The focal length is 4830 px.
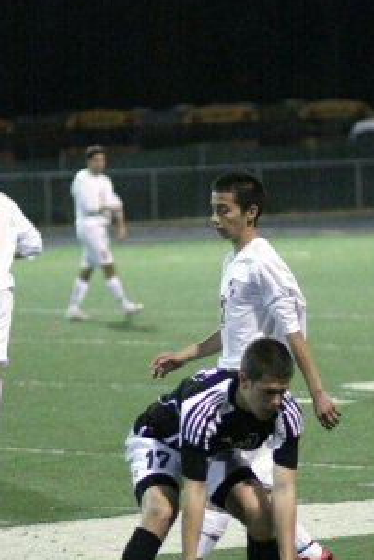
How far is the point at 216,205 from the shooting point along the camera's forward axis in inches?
859

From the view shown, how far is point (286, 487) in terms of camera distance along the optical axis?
2014cm

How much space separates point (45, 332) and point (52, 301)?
36.8 ft

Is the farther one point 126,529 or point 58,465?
point 58,465

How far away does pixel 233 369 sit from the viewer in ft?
68.8

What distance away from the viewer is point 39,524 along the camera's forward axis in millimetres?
27294

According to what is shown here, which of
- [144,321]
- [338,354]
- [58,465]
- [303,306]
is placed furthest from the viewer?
[144,321]

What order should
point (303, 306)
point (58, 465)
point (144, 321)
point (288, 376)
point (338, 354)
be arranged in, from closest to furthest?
point (288, 376) → point (303, 306) → point (58, 465) → point (338, 354) → point (144, 321)

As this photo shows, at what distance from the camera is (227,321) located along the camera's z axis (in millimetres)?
22218

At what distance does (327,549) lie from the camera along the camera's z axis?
79.9ft

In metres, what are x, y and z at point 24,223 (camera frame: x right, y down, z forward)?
(-1.15, -0.40, 34.10)

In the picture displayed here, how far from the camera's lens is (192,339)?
52216 millimetres

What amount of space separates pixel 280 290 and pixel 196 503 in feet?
8.25

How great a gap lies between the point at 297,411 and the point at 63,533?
5.94m

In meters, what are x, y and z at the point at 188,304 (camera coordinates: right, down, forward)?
(0.02, 0.32, 62.72)

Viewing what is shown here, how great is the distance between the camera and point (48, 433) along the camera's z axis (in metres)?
36.7

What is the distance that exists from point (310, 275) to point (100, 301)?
928 cm

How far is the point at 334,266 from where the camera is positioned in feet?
262

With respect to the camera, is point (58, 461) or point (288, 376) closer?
point (288, 376)

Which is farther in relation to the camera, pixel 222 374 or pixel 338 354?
pixel 338 354

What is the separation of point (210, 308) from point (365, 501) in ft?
107

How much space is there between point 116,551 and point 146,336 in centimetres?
2823

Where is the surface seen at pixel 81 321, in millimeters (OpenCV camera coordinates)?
(-1283, 506, 58972)
